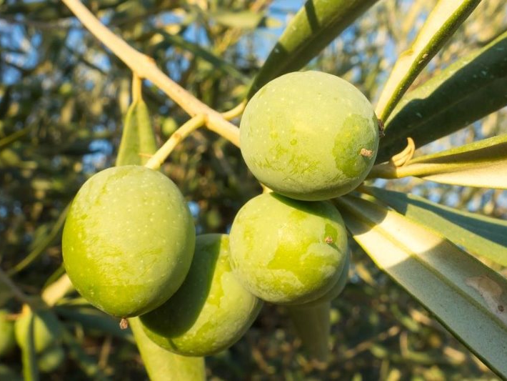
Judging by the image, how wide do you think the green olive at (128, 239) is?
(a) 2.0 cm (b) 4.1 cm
a
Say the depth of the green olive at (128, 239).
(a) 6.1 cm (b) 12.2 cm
b
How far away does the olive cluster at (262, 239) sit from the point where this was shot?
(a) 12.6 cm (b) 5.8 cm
a
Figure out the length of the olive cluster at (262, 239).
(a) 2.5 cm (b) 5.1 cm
b
